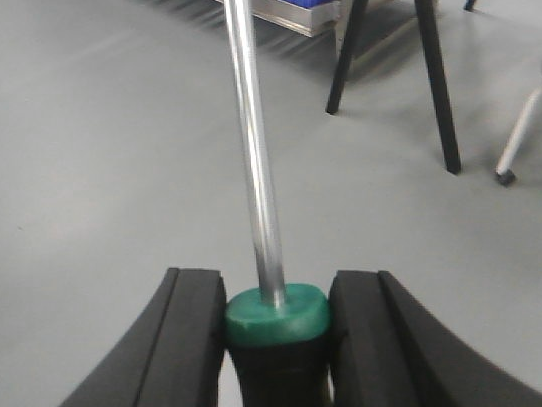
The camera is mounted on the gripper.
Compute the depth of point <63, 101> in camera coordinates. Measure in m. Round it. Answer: 2.2
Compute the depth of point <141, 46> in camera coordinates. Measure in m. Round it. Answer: 2.5
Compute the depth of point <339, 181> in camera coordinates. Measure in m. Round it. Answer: 1.7
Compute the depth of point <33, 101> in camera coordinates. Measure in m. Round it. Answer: 2.3
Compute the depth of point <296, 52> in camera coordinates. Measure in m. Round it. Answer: 2.3
